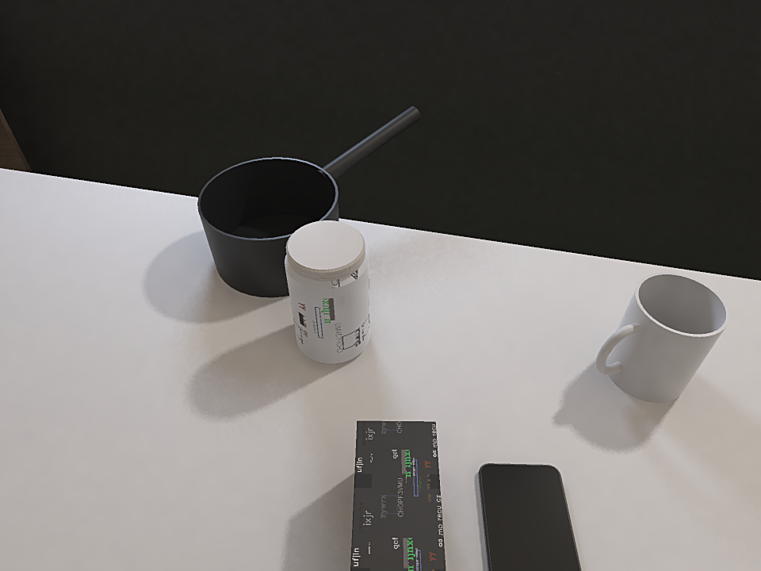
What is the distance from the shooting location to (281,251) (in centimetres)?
64.4

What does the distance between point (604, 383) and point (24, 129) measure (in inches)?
50.51

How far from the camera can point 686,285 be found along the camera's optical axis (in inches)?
22.60

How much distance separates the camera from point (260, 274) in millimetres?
666

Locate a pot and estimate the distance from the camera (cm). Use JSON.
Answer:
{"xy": [276, 209], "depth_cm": 80.0}

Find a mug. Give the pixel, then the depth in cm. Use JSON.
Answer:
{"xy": [659, 348], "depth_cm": 53.7}

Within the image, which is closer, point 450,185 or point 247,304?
point 247,304

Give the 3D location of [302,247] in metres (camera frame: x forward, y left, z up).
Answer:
(0.546, 0.076, 0.037)

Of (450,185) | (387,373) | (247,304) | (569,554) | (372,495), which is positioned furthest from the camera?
(450,185)

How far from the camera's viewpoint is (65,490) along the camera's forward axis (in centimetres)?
52.0

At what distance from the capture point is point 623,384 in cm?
59.4

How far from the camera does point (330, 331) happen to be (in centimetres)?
57.9

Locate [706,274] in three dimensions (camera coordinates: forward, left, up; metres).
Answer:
(0.727, -0.422, 0.014)

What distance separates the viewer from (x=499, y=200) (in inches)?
42.64

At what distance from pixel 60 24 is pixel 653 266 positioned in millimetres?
1094

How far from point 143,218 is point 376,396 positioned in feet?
1.480

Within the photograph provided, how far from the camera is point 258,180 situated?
76.2 centimetres

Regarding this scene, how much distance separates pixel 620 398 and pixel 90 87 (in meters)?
1.108

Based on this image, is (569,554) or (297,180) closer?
(569,554)
